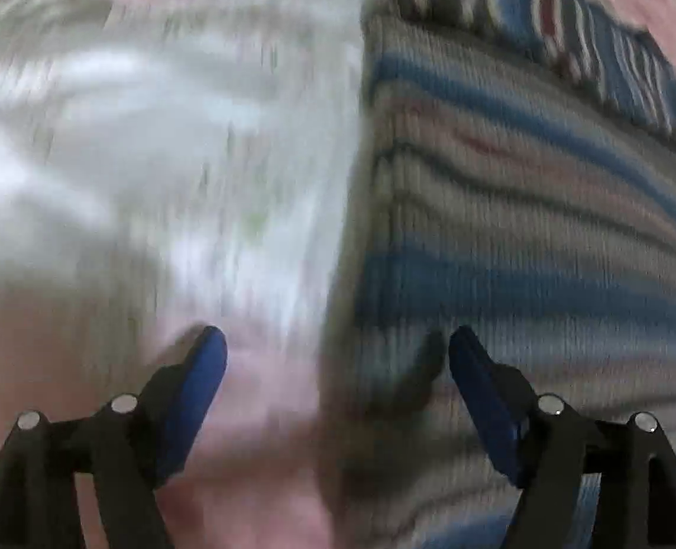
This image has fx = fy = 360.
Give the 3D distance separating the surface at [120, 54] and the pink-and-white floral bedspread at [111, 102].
35 millimeters
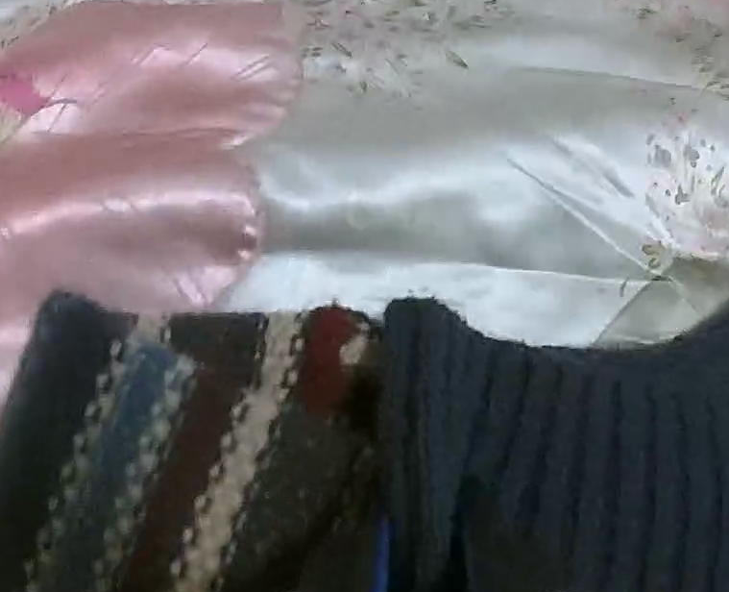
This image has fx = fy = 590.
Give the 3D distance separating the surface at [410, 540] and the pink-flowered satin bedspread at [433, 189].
102 millimeters
